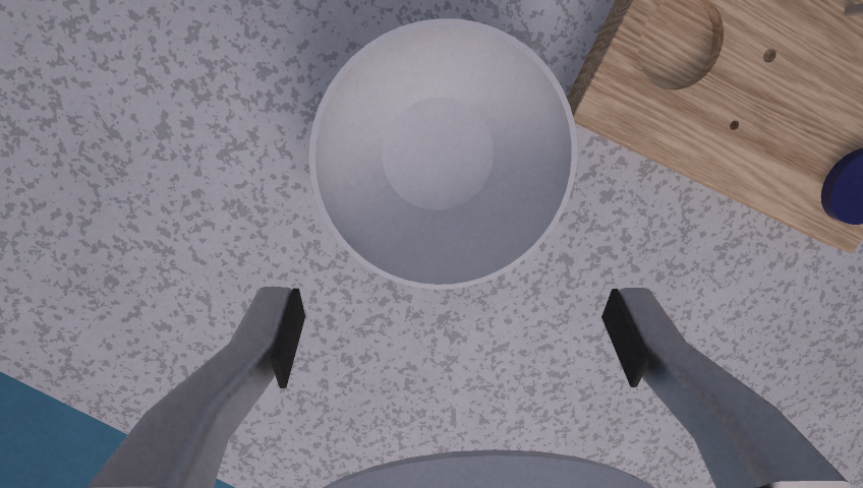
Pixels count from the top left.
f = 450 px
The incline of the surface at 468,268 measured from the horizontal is 60 degrees.
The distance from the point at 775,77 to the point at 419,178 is 182 mm.
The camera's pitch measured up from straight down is 20 degrees.
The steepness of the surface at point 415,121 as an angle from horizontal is 0 degrees.
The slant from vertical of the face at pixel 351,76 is 26 degrees.
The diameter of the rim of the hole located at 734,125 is 5 mm.
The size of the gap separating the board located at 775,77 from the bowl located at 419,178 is 13 mm.
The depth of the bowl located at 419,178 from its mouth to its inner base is 34 mm.
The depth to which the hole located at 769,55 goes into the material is 4 mm.
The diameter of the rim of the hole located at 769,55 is 6 mm.
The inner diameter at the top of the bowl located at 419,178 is 116 mm.
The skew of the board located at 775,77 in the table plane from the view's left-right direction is 24 degrees.
